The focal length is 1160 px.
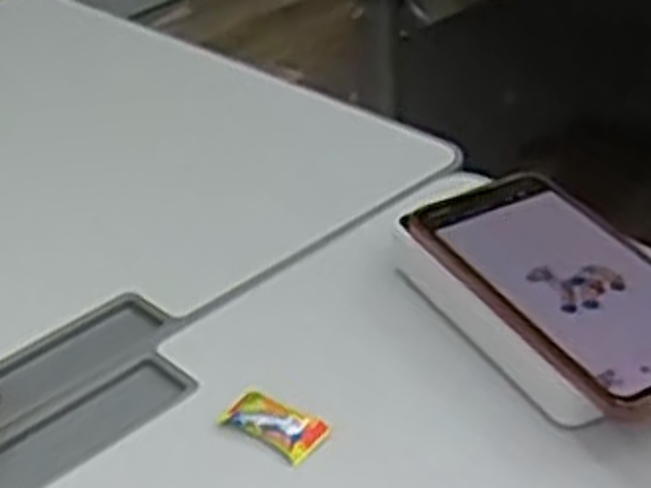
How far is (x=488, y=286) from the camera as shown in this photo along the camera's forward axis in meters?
0.518

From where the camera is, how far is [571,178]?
191.4 cm

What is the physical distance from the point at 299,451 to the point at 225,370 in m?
0.069

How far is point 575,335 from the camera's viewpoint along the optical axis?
0.487 m

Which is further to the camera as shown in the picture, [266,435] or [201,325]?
[201,325]

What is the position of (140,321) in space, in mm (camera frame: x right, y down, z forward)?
(-94, 40, 588)

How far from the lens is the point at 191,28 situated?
2683 mm

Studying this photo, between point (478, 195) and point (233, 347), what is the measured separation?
0.468 ft

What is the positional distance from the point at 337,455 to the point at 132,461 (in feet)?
0.292

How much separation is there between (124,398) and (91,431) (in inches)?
0.91

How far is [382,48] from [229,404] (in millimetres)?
830

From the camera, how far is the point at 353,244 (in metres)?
0.605

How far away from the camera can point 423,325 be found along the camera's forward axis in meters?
0.564

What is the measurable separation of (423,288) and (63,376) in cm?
18.2

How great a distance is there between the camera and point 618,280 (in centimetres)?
51.7

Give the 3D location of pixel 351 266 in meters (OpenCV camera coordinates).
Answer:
(0.013, 0.012, 0.596)

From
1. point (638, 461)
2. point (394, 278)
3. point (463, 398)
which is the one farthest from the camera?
point (394, 278)

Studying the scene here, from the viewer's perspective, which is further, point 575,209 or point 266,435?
point 575,209

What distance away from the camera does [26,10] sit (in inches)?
33.75

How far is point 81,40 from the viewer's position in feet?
2.820

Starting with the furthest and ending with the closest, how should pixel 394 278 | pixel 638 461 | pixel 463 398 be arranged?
pixel 394 278, pixel 463 398, pixel 638 461

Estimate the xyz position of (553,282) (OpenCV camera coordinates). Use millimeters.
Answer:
(101, 17, 519)

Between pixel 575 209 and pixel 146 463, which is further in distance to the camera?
pixel 575 209
